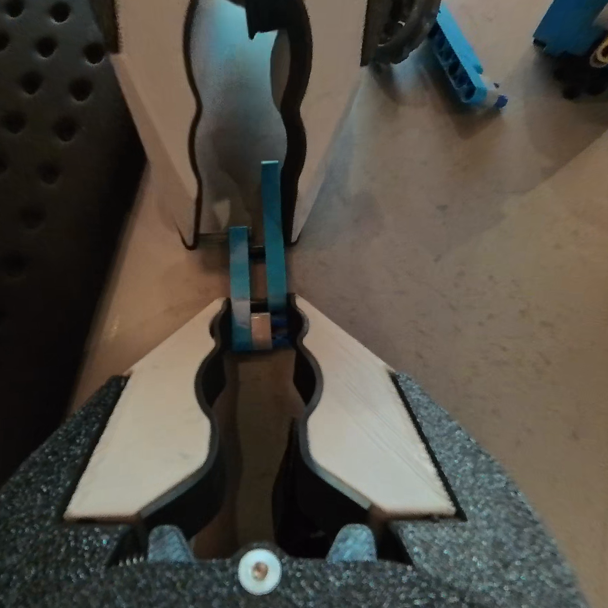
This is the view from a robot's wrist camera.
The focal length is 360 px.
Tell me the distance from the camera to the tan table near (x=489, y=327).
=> About 158 mm from the camera.
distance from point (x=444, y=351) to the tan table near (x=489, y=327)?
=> About 22 mm, straight-line.
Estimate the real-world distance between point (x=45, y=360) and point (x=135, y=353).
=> It's about 33 mm.
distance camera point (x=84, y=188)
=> Depth: 150 mm.
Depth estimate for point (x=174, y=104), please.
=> It's about 117 mm away.
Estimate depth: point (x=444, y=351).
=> I'd say 153 mm.
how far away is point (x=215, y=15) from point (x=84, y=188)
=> Just about 130 mm.
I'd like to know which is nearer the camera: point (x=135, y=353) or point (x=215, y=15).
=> It looks like point (x=135, y=353) is nearer.
